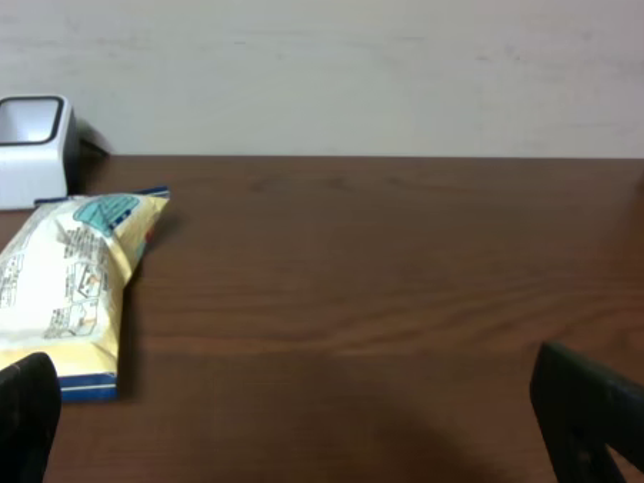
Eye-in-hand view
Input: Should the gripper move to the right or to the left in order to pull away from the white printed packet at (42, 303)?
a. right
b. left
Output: a. right
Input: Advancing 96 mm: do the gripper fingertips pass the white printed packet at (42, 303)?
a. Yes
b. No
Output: b. No
